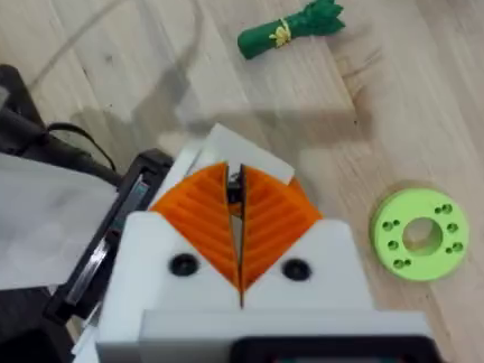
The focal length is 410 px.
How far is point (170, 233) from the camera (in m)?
0.135
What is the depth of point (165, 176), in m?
0.214
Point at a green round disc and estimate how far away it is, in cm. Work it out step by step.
Pixel: (424, 261)
Edges: (372, 234), (468, 234)
Size in the image = 468 - 372 = 96 px
Physical size ≈ 8.9 cm
Depth = focal length × physical size / size in the image = 410 × 8.9 / 96 = 38.0 cm
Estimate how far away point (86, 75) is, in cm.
40.4
